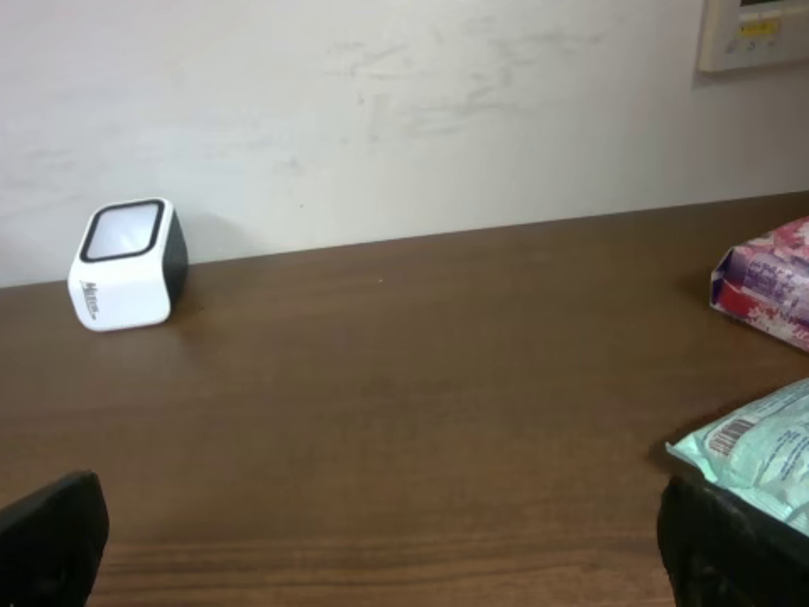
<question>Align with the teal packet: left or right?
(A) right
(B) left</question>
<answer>(A)</answer>
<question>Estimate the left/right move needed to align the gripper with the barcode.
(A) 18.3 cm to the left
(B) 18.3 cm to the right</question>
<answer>(B)</answer>
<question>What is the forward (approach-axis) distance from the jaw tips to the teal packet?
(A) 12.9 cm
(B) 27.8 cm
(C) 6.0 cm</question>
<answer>(A)</answer>
